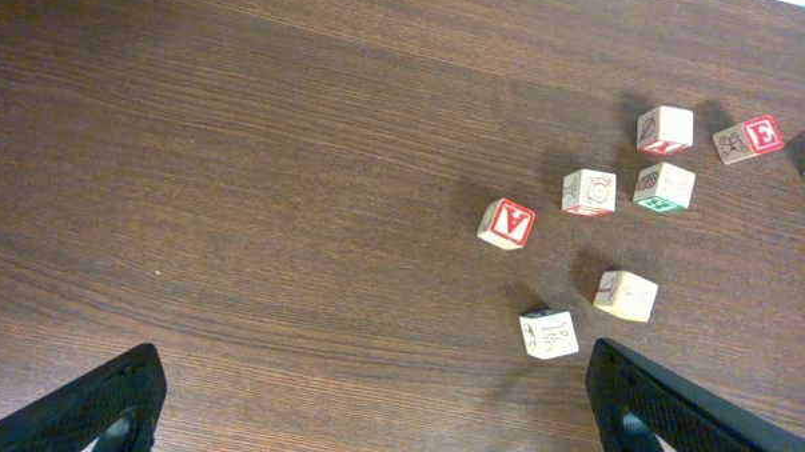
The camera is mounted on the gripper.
What forward distance along the gripper's axis separates the fingertips from the red-faced cube near (506, 220) (centimetres)? Reply in plain English.

22.8 cm ahead.

Relative to where the hand is now, is the red-faced cube near (506, 220) left or right? Reply in plain English.

Right, I think.

